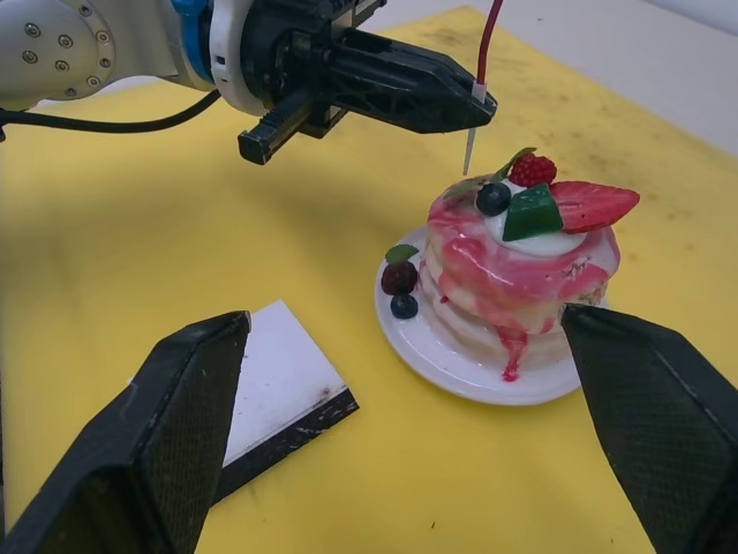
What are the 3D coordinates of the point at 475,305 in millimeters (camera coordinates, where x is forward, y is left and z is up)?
(196, -47, -14)

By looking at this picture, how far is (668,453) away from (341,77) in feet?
0.537

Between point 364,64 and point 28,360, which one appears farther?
point 28,360

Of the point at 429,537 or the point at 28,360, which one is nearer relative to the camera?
the point at 429,537

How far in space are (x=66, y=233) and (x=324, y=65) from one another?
0.209m

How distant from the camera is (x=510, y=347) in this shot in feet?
0.665

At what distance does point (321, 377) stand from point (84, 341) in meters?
0.127

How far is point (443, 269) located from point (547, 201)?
0.053 m

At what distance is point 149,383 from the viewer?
66mm

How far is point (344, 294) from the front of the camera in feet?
0.851

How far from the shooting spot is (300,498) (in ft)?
0.621

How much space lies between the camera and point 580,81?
1.464 feet

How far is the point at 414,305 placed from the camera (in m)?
0.232

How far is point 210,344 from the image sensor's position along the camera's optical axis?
79 mm

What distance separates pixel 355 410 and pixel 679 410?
16.4 centimetres

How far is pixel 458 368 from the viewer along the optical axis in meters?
0.218

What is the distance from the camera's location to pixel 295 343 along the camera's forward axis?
23.0cm

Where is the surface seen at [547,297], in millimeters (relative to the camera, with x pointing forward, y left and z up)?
(181, -73, -10)

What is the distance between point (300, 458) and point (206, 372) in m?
0.140

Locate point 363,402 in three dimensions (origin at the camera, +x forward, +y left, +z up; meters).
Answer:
(0.218, 0.002, -0.063)
